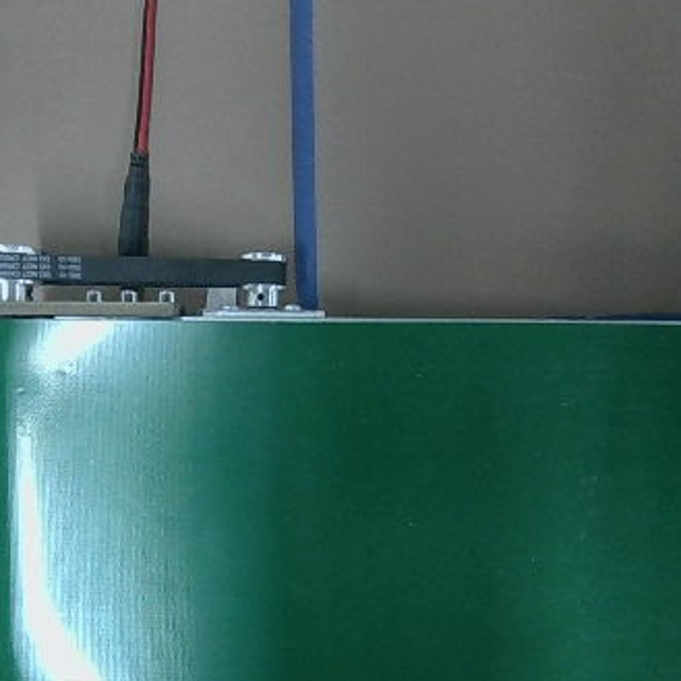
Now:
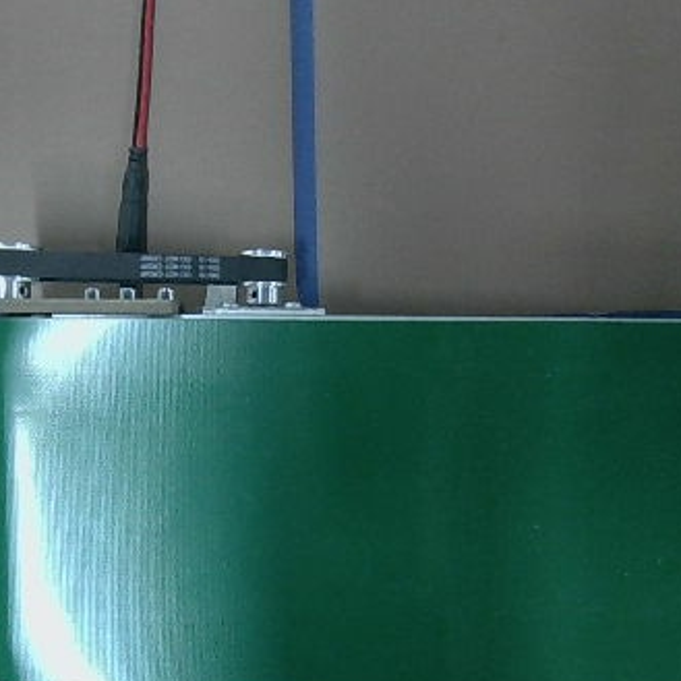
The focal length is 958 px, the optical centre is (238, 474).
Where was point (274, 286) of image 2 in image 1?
[273, 289]
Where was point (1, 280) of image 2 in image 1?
[3, 283]
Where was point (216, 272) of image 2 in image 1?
[216, 275]
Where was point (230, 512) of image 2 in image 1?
[231, 512]
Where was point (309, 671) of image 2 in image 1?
[310, 670]
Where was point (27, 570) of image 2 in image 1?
[29, 570]
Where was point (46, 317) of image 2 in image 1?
[48, 319]
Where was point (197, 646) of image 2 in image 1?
[198, 646]
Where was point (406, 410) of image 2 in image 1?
[405, 412]
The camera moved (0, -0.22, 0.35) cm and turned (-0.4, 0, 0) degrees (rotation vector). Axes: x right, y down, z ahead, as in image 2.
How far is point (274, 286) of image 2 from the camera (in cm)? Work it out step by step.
Match in image 1: (273, 289)
Lens distortion: small
Corrected for the turn = (273, 289) rotated by (0.4, 0, 0) degrees = (273, 282)
Shift in y = 282 - 286 = -4 px, too small to triangulate
Estimated depth ~ 39.2 cm
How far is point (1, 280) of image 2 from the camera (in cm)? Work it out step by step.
Match in image 1: (3, 283)
Lens distortion: small
Corrected for the turn = (3, 283) rotated by (0.4, 0, 0) degrees = (3, 276)
Shift in y = 276 - 280 = -4 px, too small to triangulate
Estimated depth ~ 36.8 cm
